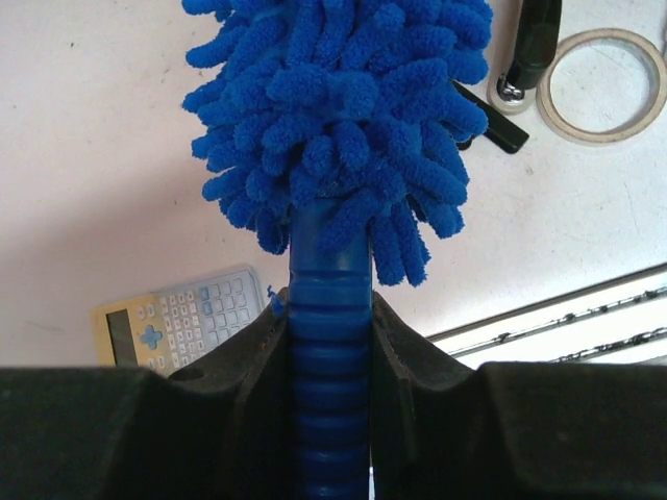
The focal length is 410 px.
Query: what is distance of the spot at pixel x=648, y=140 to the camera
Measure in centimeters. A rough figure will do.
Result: 32 centimeters
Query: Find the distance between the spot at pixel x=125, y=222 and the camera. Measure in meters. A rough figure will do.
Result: 0.39 meters
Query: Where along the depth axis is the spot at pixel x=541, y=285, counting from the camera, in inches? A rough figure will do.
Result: 13 inches
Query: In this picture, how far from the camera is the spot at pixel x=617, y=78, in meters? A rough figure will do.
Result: 0.32 meters
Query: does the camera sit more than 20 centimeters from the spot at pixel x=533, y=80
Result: yes
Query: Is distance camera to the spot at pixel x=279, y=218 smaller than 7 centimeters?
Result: no
